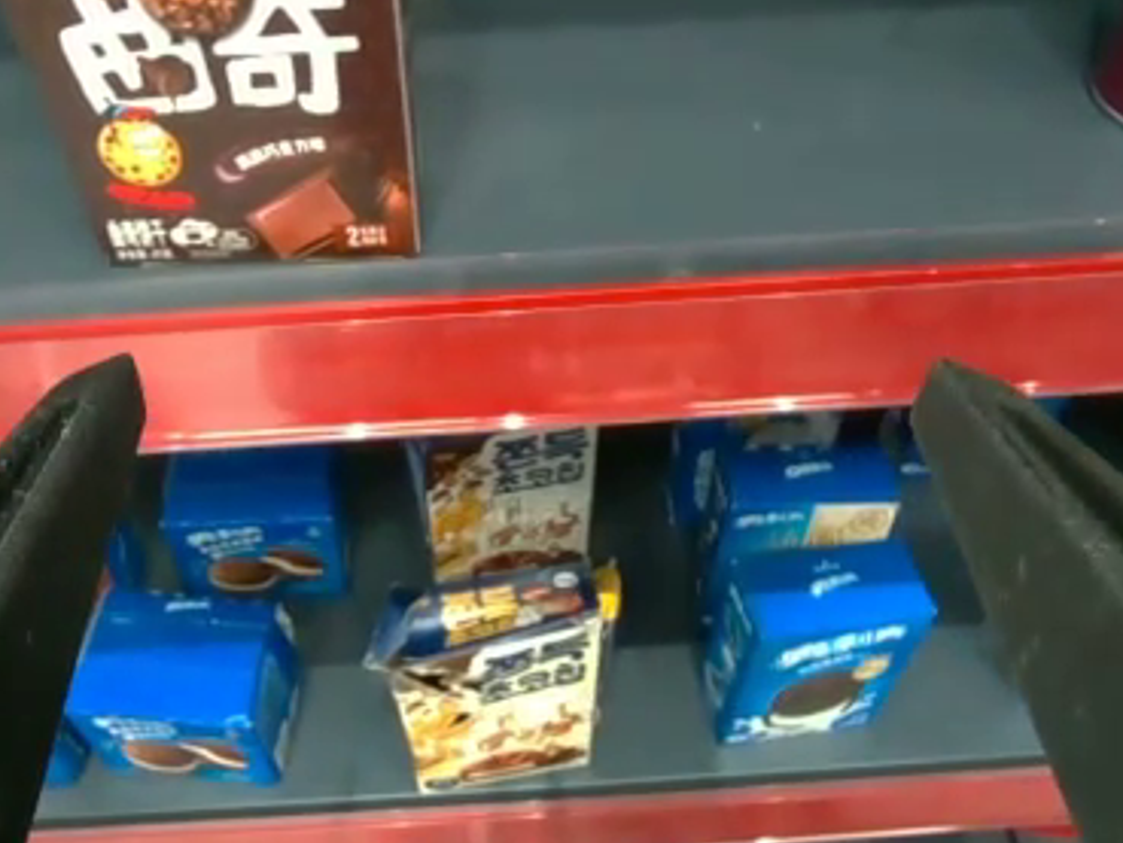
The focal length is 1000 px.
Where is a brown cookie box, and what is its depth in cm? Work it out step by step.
Location: (202, 4)
Edge pixels: (38, 76), (403, 69)
Apparent span = sqrt((403 - 38)**2 + (76 - 69)**2) = 365 px
Physical span ~ 7.6 cm
Depth = focal length * physical span / apparent span = 1000 * 7.6 / 365 = 20.8 cm
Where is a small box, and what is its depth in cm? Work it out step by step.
Location: (826, 616)
Edge pixels: (708, 650), (923, 632)
Apparent span = sqrt((923 - 708)**2 + (650 - 632)**2) = 216 px
Physical span ~ 11.0 cm
Depth = focal length * physical span / apparent span = 1000 * 11.0 / 216 = 50.9 cm
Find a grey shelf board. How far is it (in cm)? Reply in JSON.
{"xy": [750, 83], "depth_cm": 31.5}
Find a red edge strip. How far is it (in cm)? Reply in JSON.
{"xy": [506, 832], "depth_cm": 55.9}
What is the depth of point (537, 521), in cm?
60.2
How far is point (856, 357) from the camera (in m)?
0.23
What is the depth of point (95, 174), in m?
0.22
